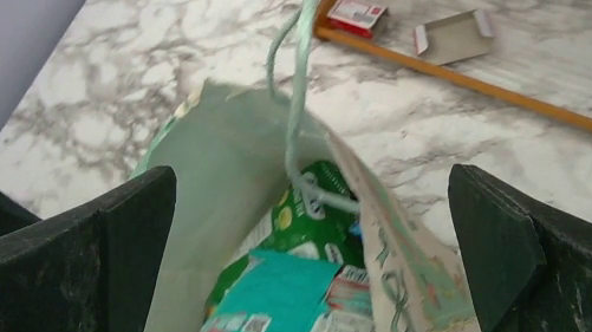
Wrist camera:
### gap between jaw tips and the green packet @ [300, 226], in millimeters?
184

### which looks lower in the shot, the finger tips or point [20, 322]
Point [20, 322]

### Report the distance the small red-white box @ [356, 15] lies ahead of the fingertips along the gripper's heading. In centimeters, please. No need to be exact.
36

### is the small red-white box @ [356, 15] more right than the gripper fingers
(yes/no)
Yes

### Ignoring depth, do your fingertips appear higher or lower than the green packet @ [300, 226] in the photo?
Higher

